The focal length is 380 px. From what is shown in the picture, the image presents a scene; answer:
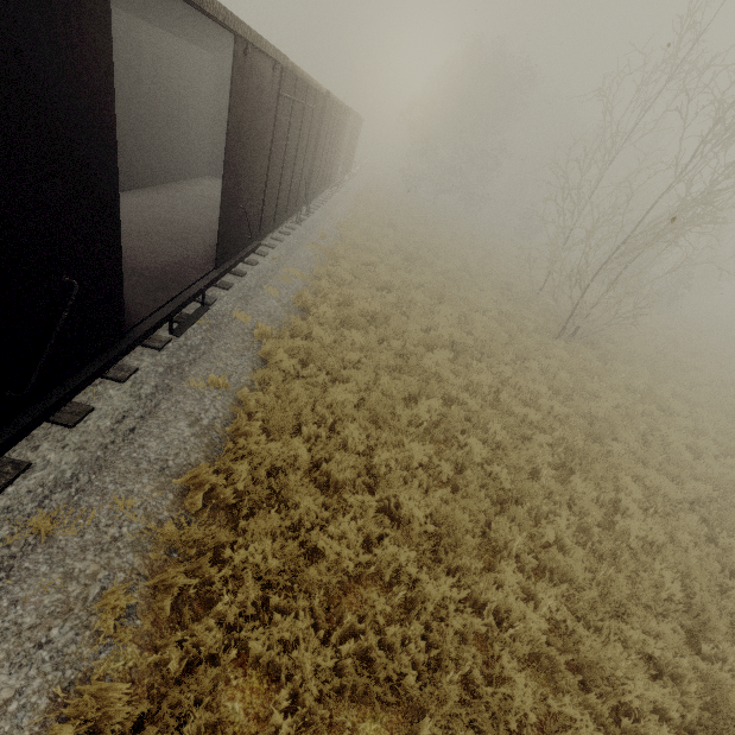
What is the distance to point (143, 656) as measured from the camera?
353cm

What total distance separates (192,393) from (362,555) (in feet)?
12.0

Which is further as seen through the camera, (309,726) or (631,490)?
(631,490)

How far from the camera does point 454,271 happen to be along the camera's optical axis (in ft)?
62.2

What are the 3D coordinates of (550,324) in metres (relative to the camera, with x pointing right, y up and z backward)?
(7.44, 1.74, -15.49)

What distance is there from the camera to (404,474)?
613 centimetres

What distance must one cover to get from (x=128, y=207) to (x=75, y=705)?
342 inches

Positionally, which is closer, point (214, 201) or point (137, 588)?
point (137, 588)

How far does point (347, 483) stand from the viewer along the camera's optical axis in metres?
5.87

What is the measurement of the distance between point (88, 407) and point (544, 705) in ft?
21.9

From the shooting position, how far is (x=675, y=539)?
7032 mm

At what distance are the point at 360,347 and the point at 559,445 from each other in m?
5.00

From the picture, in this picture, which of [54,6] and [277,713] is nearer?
[54,6]

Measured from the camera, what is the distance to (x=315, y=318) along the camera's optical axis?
10263 mm

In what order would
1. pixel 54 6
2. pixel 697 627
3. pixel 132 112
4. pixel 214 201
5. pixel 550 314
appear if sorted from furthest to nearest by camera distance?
pixel 550 314
pixel 214 201
pixel 132 112
pixel 697 627
pixel 54 6

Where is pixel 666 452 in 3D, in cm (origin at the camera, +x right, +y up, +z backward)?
(756, -216, -959)

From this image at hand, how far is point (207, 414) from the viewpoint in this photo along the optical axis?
5.84 metres

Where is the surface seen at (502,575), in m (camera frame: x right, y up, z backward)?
(1.88, -2.88, -5.24)

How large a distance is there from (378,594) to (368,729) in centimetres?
132

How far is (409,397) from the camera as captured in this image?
8752mm

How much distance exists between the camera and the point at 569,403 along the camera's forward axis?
1009cm

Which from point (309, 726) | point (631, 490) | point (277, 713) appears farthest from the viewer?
point (631, 490)

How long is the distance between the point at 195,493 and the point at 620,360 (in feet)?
50.6
